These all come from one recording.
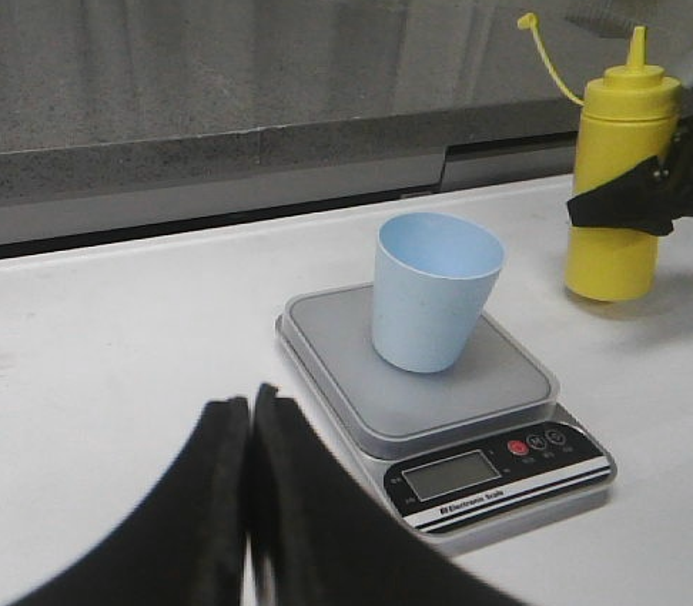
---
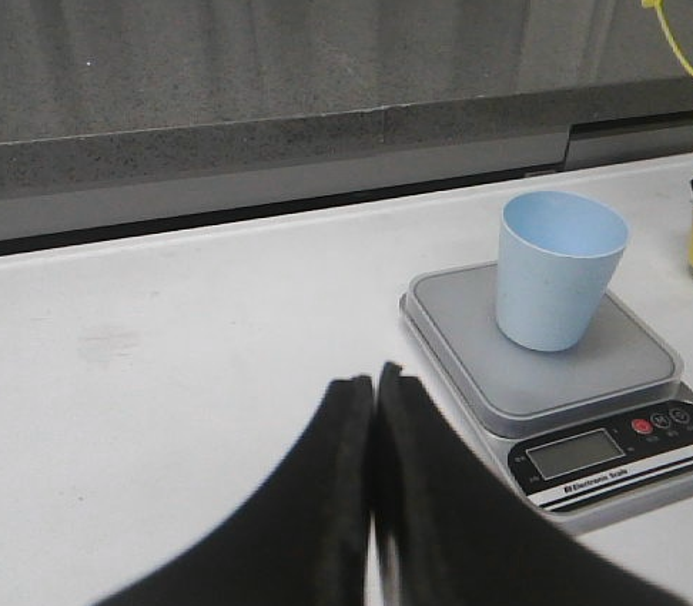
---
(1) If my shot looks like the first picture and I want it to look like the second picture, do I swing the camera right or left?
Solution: Left.
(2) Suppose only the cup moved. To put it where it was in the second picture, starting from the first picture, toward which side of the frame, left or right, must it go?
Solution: Right.
